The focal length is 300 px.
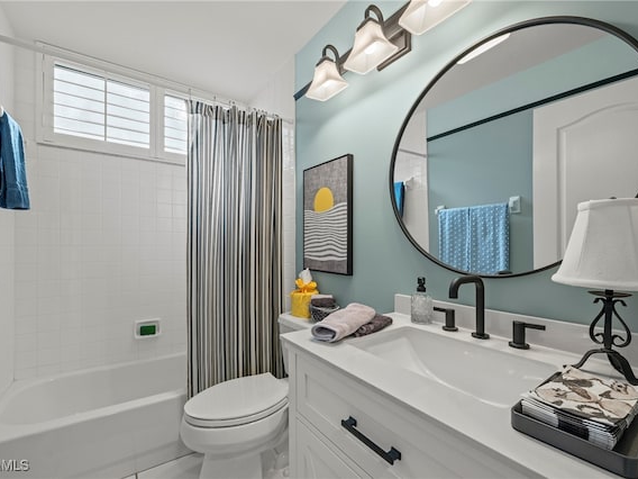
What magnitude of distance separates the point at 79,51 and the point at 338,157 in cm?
191

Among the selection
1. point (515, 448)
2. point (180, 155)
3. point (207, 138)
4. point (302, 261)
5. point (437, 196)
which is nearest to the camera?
point (515, 448)

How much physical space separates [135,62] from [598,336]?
2.81m

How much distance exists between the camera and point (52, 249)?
6.23ft

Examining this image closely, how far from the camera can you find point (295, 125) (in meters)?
2.05

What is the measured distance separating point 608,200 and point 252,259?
148cm

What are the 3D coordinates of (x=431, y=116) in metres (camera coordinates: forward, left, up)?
(1.22, -0.45, 0.49)

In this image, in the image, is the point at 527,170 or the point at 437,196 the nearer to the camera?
the point at 527,170

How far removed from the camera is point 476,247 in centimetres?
107

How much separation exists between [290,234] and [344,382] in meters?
1.37

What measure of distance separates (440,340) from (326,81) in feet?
4.16

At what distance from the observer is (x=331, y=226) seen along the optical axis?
67.1 inches

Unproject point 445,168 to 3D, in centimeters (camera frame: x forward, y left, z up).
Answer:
(117, -48, 27)

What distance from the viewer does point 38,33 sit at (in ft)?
5.89

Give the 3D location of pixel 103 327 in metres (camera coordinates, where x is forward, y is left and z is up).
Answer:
(2.06, 1.50, -0.61)

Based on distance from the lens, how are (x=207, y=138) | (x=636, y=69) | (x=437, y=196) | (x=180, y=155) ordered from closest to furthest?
(x=636, y=69), (x=437, y=196), (x=207, y=138), (x=180, y=155)

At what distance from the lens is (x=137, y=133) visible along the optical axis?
222 cm

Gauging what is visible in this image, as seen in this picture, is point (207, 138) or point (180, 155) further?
point (180, 155)

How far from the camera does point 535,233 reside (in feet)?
3.06

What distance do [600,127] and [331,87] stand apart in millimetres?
1088

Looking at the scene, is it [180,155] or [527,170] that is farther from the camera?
[180,155]

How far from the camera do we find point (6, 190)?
51.0 inches

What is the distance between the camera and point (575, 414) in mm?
475
